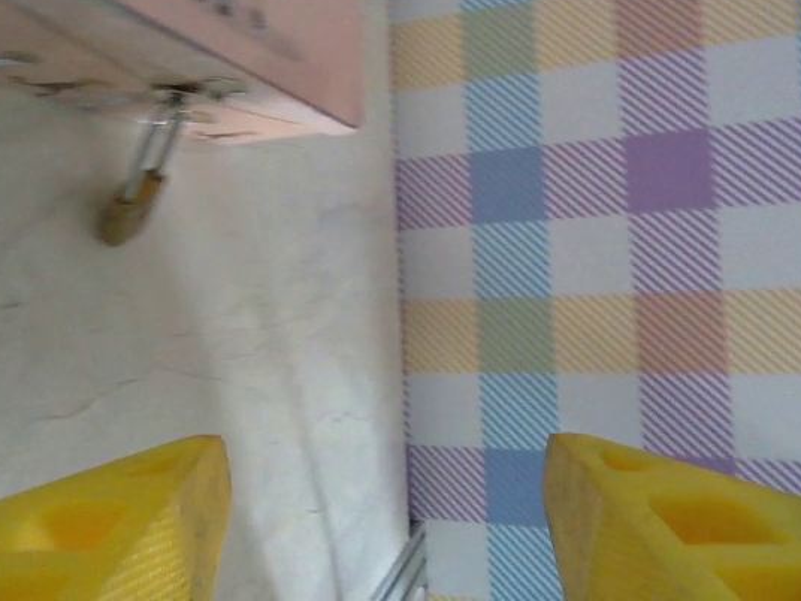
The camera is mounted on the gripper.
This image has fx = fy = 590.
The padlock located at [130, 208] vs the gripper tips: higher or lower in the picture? Higher
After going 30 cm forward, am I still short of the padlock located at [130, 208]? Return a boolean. False
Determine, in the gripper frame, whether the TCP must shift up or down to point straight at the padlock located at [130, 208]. Down
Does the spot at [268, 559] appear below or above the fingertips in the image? Below
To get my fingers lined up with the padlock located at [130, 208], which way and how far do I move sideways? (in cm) Left 10.3 cm
